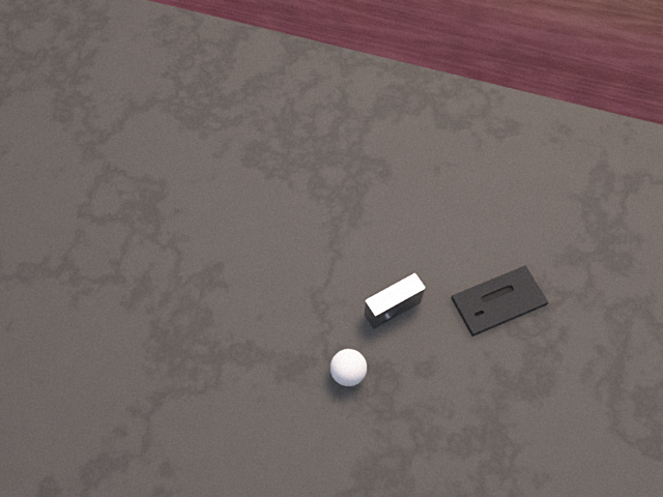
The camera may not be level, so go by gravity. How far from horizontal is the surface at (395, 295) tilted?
0 degrees.

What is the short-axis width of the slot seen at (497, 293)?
1 cm.

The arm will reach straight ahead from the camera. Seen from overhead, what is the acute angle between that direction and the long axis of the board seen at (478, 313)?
67 degrees.

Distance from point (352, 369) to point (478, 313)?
17 cm.

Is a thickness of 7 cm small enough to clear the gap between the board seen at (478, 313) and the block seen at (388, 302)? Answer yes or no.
No.

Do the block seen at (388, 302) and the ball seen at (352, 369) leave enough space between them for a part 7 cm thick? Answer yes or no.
No.

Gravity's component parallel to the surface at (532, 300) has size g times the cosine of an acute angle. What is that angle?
89 degrees.

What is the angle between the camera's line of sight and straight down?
27 degrees.

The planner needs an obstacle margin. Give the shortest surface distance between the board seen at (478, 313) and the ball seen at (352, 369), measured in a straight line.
13 cm.

